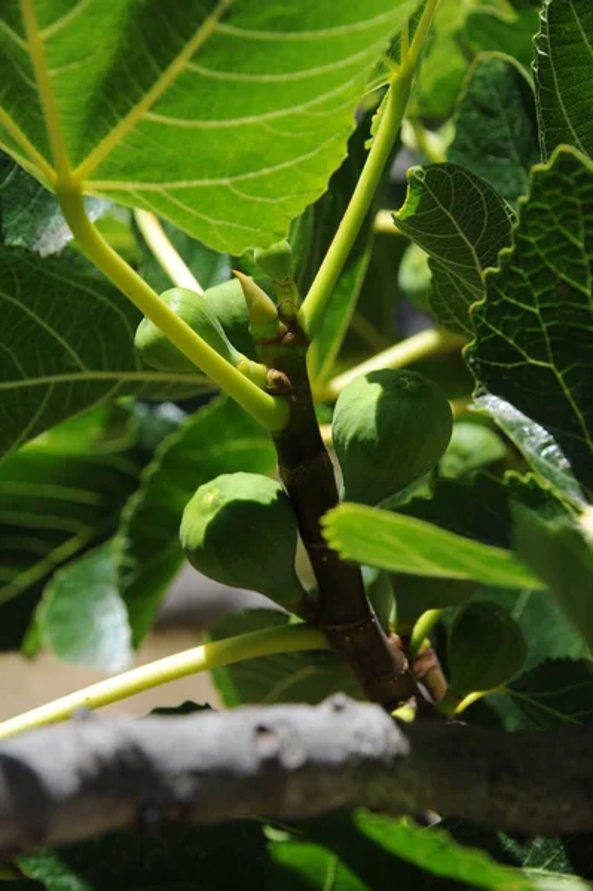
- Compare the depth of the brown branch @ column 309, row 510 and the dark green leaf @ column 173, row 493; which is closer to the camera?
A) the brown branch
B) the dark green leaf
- A
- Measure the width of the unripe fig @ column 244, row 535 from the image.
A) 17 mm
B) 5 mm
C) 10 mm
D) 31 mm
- D
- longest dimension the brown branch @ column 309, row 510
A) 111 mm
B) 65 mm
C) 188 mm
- A
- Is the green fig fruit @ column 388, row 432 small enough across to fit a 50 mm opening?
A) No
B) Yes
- B
